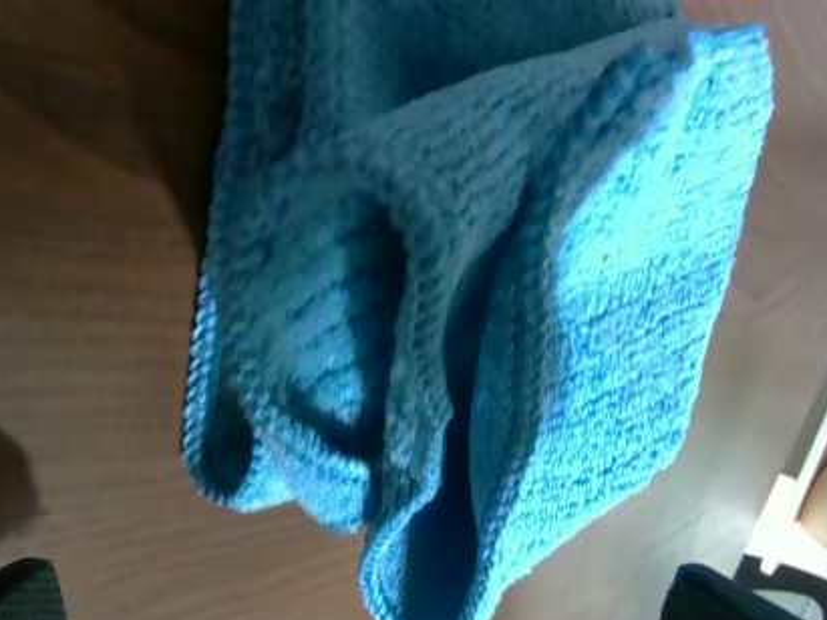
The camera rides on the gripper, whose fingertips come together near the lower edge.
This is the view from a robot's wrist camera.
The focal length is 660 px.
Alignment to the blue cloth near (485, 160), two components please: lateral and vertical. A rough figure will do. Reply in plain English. 1 centimeter right and 6 centimeters up to line up with the blue cloth.
